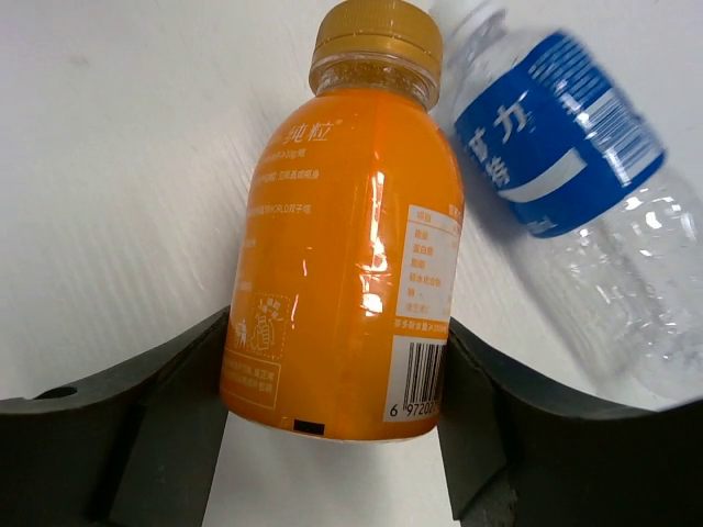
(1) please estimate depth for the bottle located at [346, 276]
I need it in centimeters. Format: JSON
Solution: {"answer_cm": 9.7}
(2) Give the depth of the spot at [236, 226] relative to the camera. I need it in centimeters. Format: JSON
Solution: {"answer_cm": 18.8}
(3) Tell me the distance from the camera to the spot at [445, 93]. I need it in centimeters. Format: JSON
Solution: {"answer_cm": 21.9}
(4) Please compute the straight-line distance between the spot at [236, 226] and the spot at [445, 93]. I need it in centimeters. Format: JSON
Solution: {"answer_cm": 12.5}
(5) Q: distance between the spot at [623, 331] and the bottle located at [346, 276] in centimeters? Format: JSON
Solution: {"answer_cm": 20.4}
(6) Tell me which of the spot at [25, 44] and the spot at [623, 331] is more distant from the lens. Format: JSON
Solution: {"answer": "spot at [623, 331]"}
